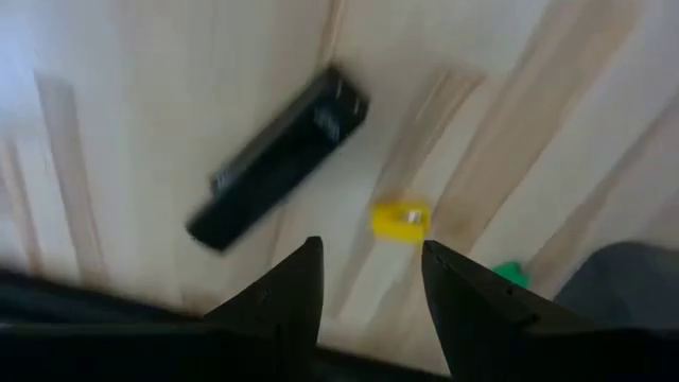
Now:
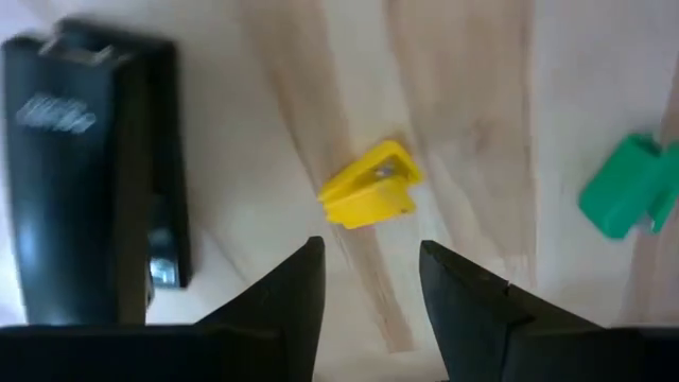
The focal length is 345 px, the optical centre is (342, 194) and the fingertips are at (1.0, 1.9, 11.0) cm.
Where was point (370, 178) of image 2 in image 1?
[406, 218]
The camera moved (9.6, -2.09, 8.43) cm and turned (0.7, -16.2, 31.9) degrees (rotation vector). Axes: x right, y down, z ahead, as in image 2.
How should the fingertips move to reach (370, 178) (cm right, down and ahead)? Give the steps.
Same point in image 1: (406, 218)
Lens distortion: small
Without the rotation = (406, 218) rotated by (-0.7, 16.2, -31.9) degrees = (515, 155)
Disparity in x = 515 - 370 = 145 px
Pixels from centre = 515 - 342 = 173 px
Depth = (focal length * move right - pixels from centre * move ahead) / disparity = (345 * 9.6 - 173 * 8.43) / 145 = (3312 - 1458.39) / 145 = 1853.61 / 145 = 12.8 cm
Right of the camera = (x - centre x) * depth / focal length = (370 - 342) * 12.8 / 345 = 1.0 cm
Down from the camera = (y - centre y) * depth / focal length = (178 - 194) * 12.8 / 345 = -0.6 cm
Offset = (right, down, depth) - fingertips = (1.0, -0.6, 12.8) - (1.0, 1.9, 11.0) = (0.0, -2.5, 1.8) cm
Is that point where the fingertips would close? no
